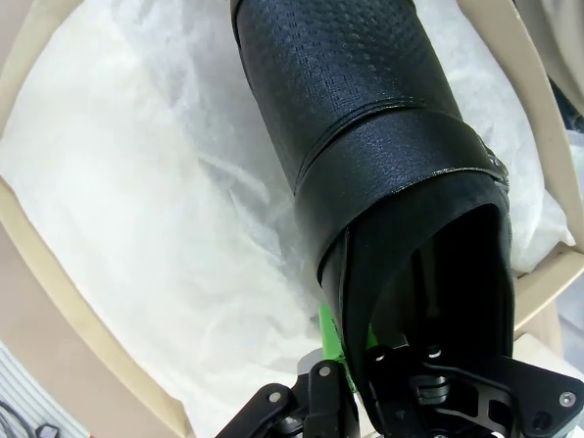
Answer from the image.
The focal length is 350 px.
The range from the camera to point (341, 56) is 11.0 cm.
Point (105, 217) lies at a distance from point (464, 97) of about 27.8 cm.
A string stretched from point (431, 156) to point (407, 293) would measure 6.2 cm.
